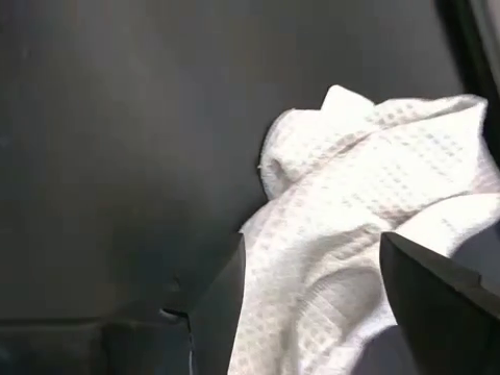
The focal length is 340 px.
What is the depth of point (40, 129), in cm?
18.3
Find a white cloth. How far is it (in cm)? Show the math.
Pixel: (375, 170)
Endpoints: (369, 339), (385, 102)
Span in pixels = √((385 − 369)² + (339 − 102)²) = 238 px
Real span ≈ 14.6 cm
Distance = focal length × real span / span in pixels = 340 × 14.6 / 238 = 20.9 cm
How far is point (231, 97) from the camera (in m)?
0.215
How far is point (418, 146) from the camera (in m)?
0.206
